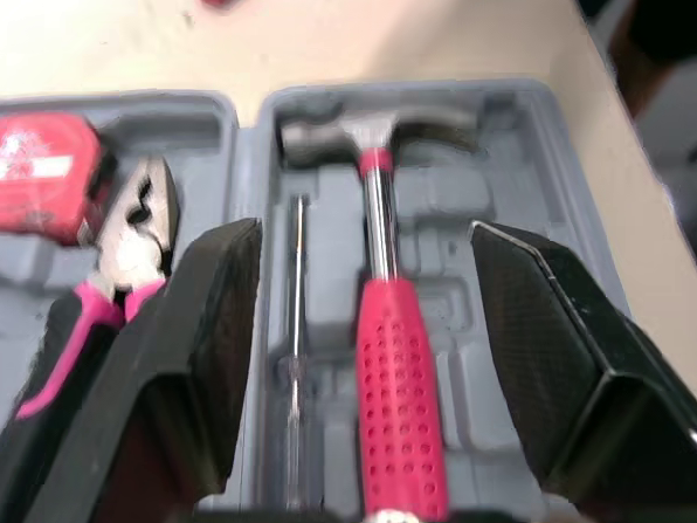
Question: Is the camera more than 29 centimetres away from the surface at x=264, y=359? Return a boolean.
Answer: False

Question: Is the camera more than 40 centimetres away from the surface at x=382, y=7? Return a boolean.
Answer: False

Question: Is the camera more than 8.5 centimetres away from the surface at x=294, y=180? Return a boolean.
Answer: True

Question: Is the camera more than 9.9 centimetres away from the surface at x=499, y=83? Return a boolean.
Answer: True

Question: Is the camera more than 20 centimetres away from the surface at x=476, y=481? Return a boolean.
Answer: False

Question: Is the camera more than 7 centimetres away from the surface at x=292, y=170? Return a boolean.
Answer: True

Question: depth from camera for the surface at x=296, y=269
[centimetres]
Answer: The distance between the camera and the surface at x=296, y=269 comes out to 15.6 centimetres.

Question: So how far is the surface at x=296, y=269 from the surface at x=476, y=481 (centimetres)?
Answer: Straight-line distance, the surface at x=296, y=269 to the surface at x=476, y=481: 8.5 centimetres.

